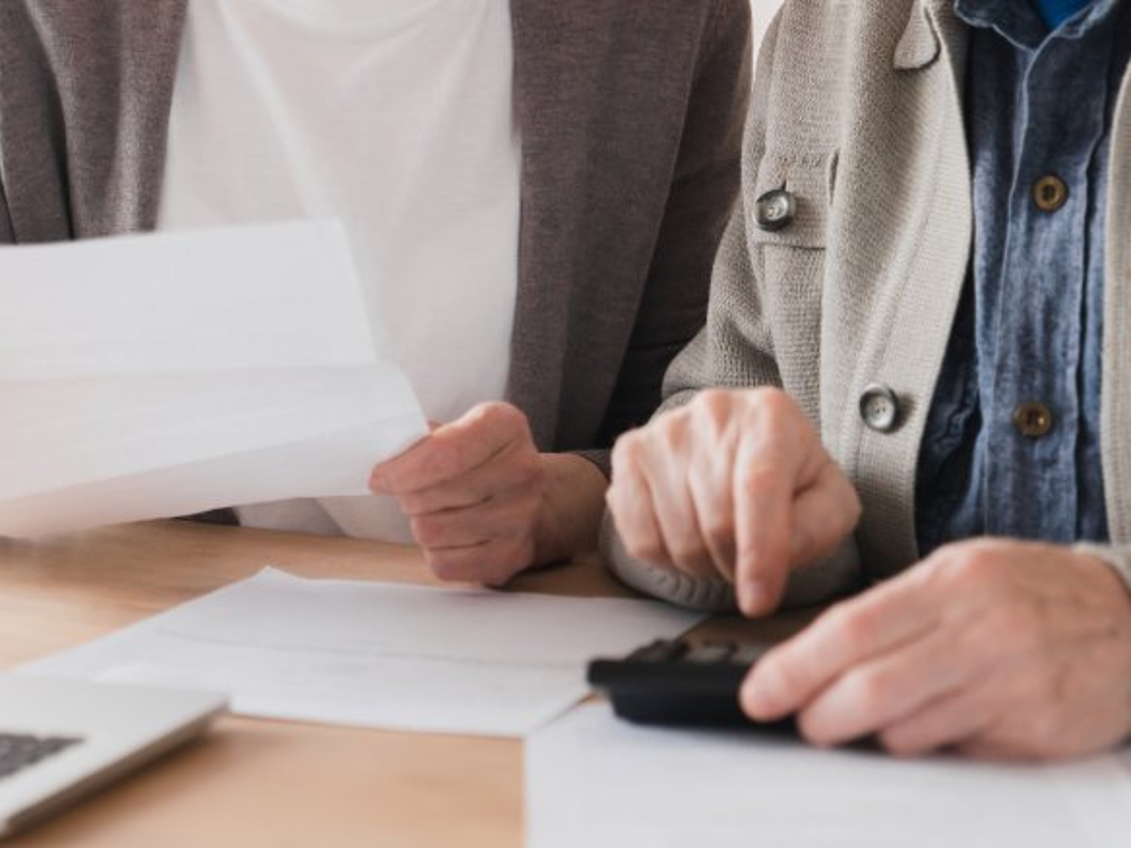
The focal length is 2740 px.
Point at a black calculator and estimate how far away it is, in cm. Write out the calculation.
Position in the image: (680, 684)
Edge pixels: (587, 678), (793, 723)
Size in the image = sqrt((793 - 587)**2 + (723 - 678)**2) = 211 px
True size ~ 7.7 cm
Depth = focal length * true size / size in the image = 2740 * 7.7 / 211 = 100.0 cm
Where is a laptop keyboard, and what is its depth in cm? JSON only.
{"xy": [12, 752], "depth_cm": 97.2}
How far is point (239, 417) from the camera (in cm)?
118.5
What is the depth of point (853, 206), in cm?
132.0
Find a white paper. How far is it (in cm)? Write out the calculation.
Position in the image: (378, 651)
Edge pixels: (24, 668), (698, 616)
Size in the image = sqrt((698 - 24)**2 + (668 - 616)**2) = 676 px
True size ~ 28.3 cm
Depth = focal length * true size / size in the image = 2740 * 28.3 / 676 = 114.7 cm
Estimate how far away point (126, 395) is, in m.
1.176
